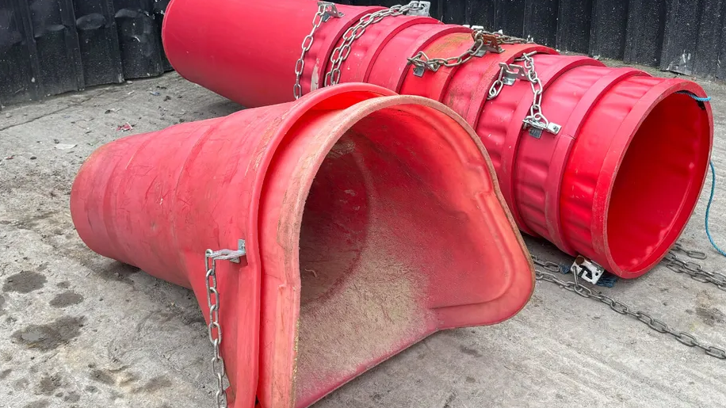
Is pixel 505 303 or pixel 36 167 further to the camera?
pixel 36 167

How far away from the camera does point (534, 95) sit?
9.79 ft

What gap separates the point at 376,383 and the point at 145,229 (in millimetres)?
1021

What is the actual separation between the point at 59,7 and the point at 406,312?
12.6 ft

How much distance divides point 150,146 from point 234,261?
3.34 feet

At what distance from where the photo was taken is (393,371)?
8.68 ft

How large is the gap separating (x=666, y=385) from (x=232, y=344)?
151cm

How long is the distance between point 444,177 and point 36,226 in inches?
89.2

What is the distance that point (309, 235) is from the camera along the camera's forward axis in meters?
3.01

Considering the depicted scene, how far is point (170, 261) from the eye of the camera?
2.69 metres

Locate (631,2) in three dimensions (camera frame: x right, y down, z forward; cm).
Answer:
(209, -157, 556)

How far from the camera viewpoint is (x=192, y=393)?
2.56 meters

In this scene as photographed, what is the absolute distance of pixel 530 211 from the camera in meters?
3.09

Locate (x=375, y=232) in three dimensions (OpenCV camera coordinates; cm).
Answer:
(5, 11, 288)

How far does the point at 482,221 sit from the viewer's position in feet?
8.16

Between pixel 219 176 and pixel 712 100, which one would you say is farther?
pixel 712 100

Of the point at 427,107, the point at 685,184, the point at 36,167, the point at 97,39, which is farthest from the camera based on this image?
the point at 97,39

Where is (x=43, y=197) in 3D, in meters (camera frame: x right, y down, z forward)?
(-1.71, -0.03, 4.02)

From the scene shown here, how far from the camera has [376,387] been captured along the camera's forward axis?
257cm

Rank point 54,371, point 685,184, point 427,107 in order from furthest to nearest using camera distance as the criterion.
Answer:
point 685,184
point 54,371
point 427,107

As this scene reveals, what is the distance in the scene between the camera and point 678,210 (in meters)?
3.22

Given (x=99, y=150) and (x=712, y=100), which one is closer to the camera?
(x=99, y=150)

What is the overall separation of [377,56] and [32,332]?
1.95 meters
